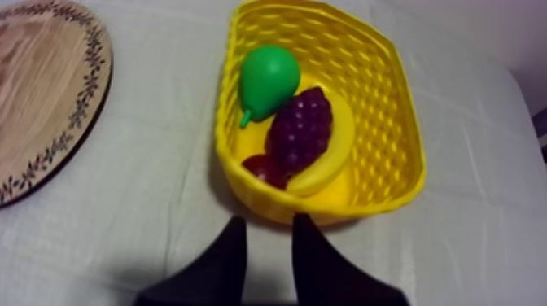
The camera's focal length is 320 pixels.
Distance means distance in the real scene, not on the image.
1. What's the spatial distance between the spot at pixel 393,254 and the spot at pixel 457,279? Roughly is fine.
11cm
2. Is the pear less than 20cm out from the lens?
no
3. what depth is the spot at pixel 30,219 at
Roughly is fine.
23cm
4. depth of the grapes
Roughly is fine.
29cm
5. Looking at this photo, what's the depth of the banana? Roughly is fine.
33cm
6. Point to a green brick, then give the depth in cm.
not in view
